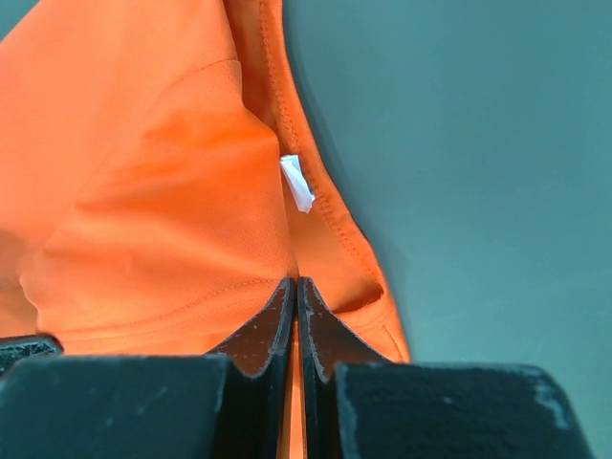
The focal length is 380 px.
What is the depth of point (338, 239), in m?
0.187
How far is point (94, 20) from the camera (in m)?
0.170
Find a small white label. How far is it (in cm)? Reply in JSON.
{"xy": [297, 183], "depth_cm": 17.2}
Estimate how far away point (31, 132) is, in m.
0.199
